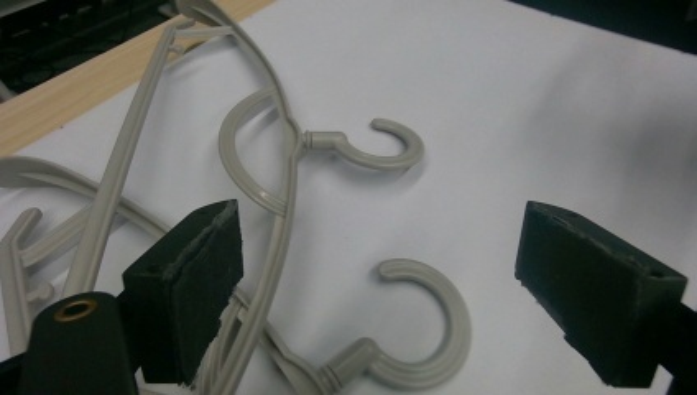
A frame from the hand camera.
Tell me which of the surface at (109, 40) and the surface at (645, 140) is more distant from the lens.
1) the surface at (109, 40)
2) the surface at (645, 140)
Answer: 1) the surface at (109, 40)
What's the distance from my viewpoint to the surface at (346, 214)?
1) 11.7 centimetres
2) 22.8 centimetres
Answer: 2) 22.8 centimetres
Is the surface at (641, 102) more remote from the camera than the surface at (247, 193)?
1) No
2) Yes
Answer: 2) Yes
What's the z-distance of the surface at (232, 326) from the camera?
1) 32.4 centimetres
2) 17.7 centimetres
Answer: 2) 17.7 centimetres
